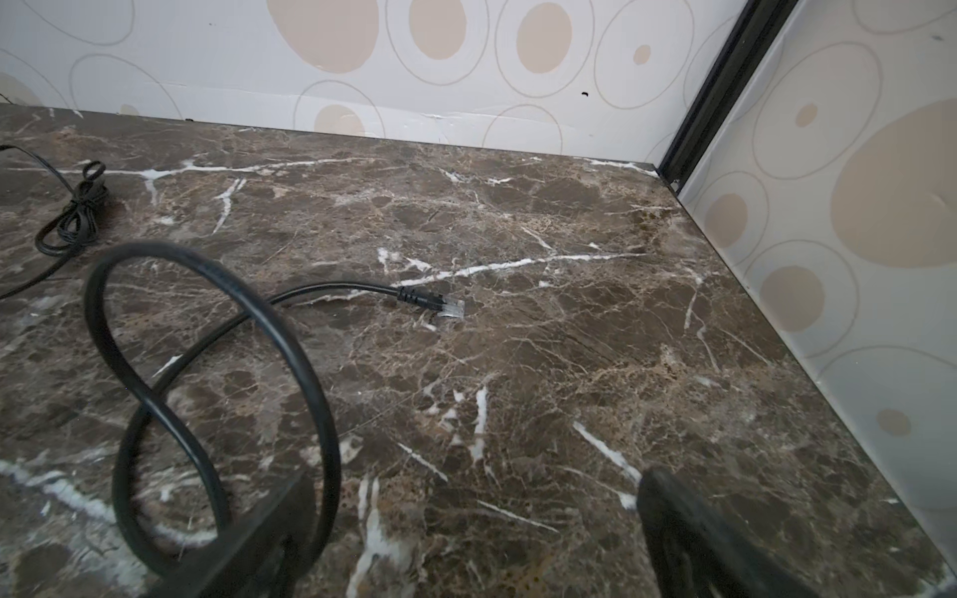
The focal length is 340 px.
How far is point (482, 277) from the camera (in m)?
0.25
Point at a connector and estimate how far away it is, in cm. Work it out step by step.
Position in the image: (450, 308)
Endpoints: (397, 293), (464, 311)
Span in pixels = sqrt((464 - 397)^2 + (311 - 293)^2) = 69 px
Real span: about 4.6 cm
Depth = focal length * real span / span in pixels = 340 * 4.6 / 69 = 22.7 cm
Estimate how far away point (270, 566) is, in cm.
7.9
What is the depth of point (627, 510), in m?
0.17
